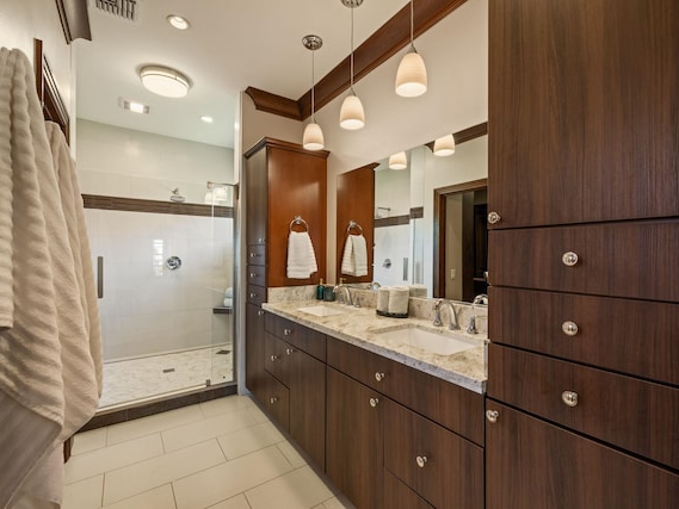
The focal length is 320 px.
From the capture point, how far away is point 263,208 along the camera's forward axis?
2.55 metres

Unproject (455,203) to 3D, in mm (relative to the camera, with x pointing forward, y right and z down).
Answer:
(1703, 627, -278)

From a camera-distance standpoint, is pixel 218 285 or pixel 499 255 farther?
pixel 218 285

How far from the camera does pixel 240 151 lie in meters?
2.89

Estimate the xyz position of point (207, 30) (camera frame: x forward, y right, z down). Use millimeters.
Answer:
(2077, -847, -1441)

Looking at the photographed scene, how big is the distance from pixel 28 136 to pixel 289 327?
1586 mm

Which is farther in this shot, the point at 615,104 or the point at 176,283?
the point at 176,283

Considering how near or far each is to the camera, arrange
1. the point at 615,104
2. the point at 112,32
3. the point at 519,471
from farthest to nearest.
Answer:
1. the point at 112,32
2. the point at 519,471
3. the point at 615,104

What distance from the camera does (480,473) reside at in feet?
3.11

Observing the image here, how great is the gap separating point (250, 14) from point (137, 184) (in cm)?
263

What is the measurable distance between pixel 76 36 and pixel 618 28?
2832 mm

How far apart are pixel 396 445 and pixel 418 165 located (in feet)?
4.90

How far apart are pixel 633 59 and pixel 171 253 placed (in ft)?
14.0

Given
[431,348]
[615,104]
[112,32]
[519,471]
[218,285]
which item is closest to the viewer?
[615,104]

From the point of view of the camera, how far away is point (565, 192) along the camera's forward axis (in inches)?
30.2

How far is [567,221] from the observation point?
76 cm

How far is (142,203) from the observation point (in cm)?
380

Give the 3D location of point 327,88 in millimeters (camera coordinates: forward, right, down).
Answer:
(2602, -93, -1351)

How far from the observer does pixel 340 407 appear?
1.55m

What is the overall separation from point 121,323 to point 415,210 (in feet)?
11.7

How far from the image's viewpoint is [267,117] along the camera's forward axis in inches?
115

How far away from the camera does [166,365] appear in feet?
11.6

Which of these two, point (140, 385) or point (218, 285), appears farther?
point (218, 285)
